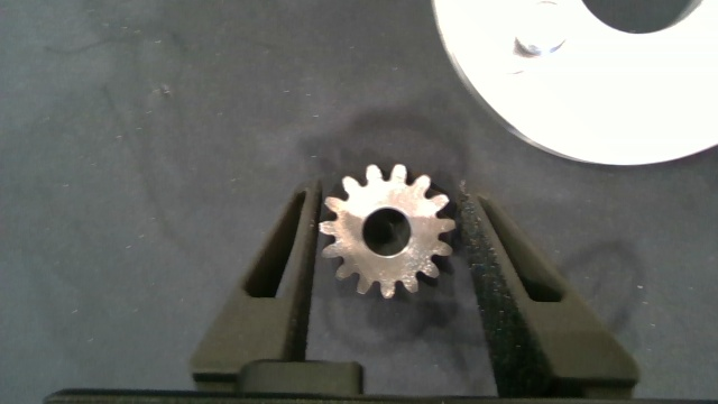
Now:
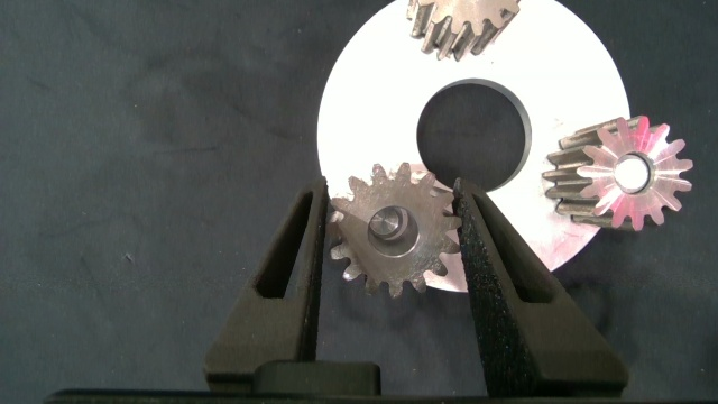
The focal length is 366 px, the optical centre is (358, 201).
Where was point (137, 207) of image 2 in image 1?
[179, 20]
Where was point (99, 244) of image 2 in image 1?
[126, 68]
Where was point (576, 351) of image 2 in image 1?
on the gripper
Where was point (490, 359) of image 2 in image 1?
on the gripper
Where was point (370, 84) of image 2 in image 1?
out of view
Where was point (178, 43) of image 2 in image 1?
out of view
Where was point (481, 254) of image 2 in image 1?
on the gripper
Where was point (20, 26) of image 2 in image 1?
out of view
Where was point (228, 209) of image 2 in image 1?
[301, 32]
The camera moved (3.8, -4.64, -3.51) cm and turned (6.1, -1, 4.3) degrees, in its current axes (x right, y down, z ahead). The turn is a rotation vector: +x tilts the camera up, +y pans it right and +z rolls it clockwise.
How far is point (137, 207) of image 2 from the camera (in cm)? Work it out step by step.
Match in image 1: (179, 20)
Lens distortion: small
Without the rotation = (179, 20) rotated by (-6.1, 1, -4.3) degrees = (183, 80)
Parallax in y = 80 - 207 = -127 px
Pixels from centre = 80 - 201 = -121 px
Depth = (focal length * move down - pixels from centre * move ahead) / parallax = (366 * (-4.64) - (-121) * (-3.51)) / (-127) = (-1698.24 - 424.71) / (-127) = -2122.95 / (-127) = 16.7 cm
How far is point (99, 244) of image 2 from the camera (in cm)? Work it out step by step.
Match in image 1: (126, 68)
Lens distortion: small
Without the rotation = (126, 68) rotated by (-6.1, 1, -4.3) degrees = (134, 128)
Parallax in y = 128 - 244 = -116 px
Pixels from centre = 128 - 201 = -73 px
Depth = (focal length * move down - pixels from centre * move ahead) / parallax = (366 * (-4.64) - (-73) * (-3.51)) / (-116) = (-1698.24 - 256.23) / (-116) = -1954.47 / (-116) = 16.8 cm
